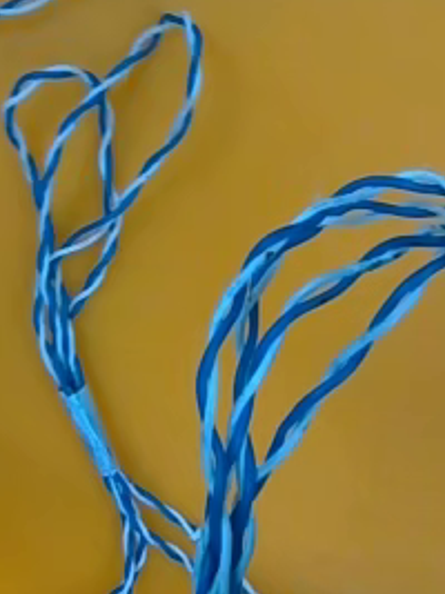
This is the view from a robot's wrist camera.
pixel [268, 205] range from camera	167 millimeters
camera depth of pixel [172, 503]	185 millimeters
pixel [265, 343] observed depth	174 millimeters
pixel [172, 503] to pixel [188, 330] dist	39 millimeters
